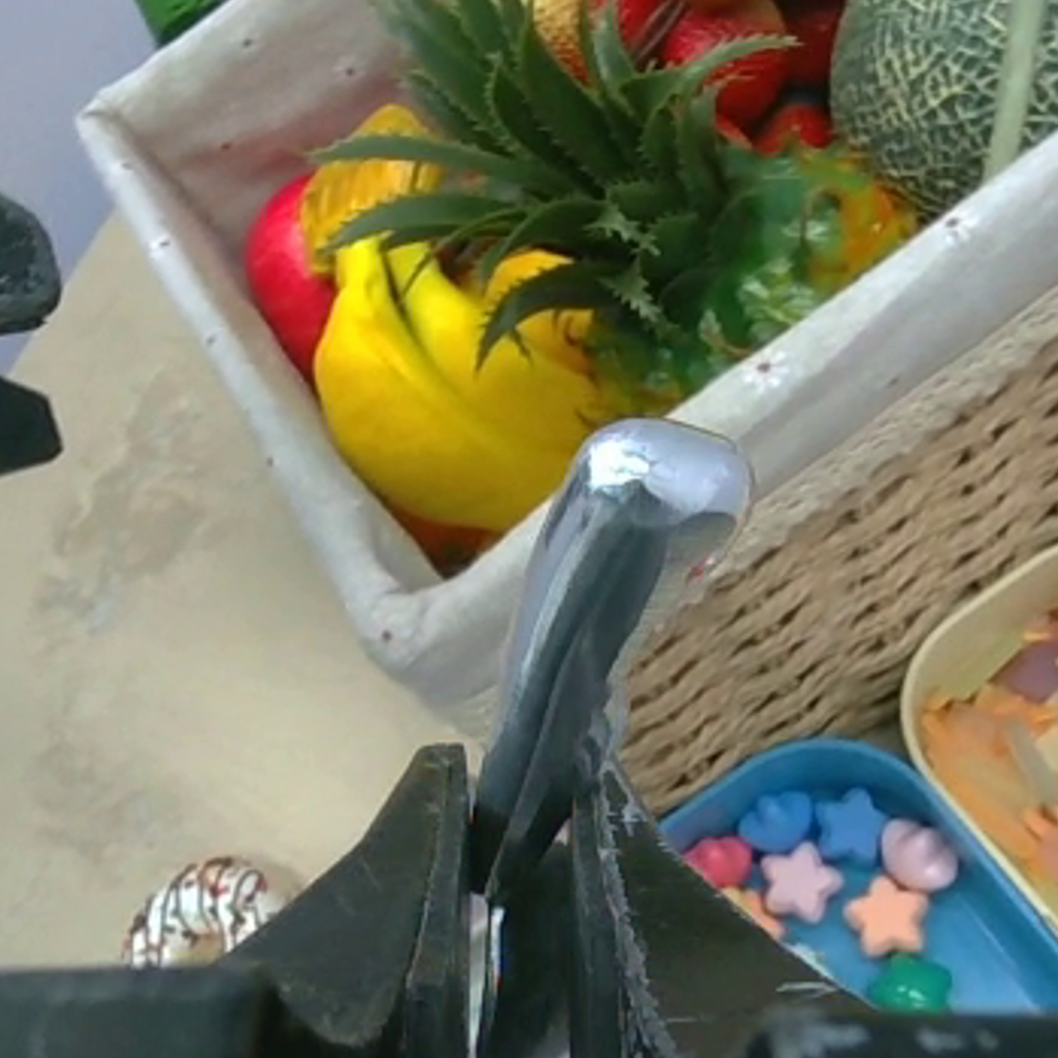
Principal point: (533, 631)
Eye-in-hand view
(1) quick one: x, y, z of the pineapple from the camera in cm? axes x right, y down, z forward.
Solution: [3.7, -8.8, 27.4]
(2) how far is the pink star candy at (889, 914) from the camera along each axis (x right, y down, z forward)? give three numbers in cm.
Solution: [10.2, 8.1, 33.9]
